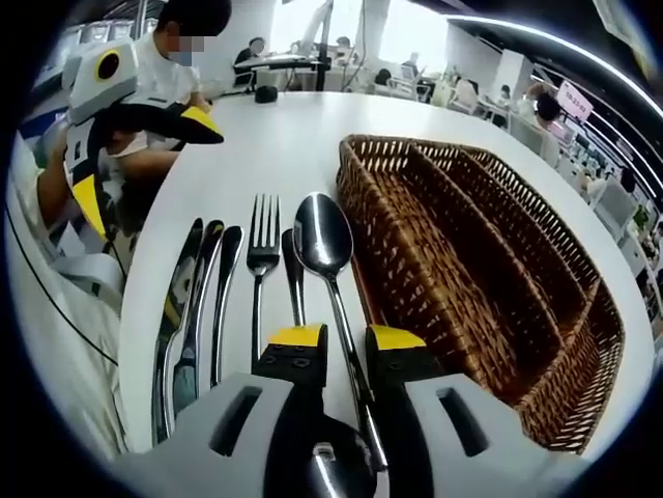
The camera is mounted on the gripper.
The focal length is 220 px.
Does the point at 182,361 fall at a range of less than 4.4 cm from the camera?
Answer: nope
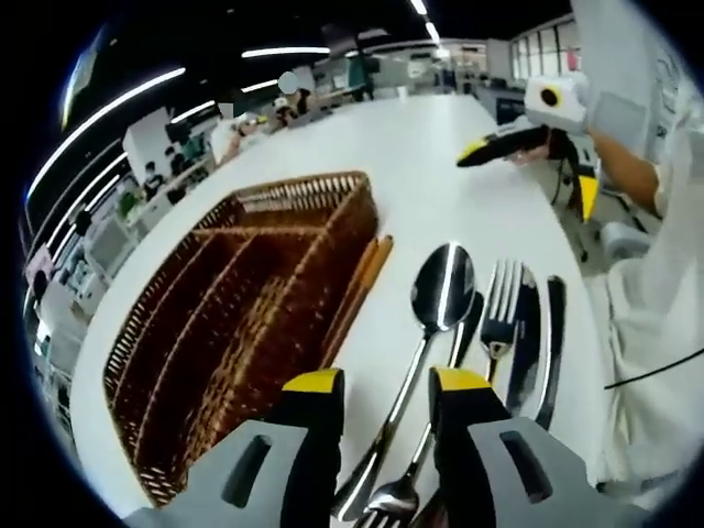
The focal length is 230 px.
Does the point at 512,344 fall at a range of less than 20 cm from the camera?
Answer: yep
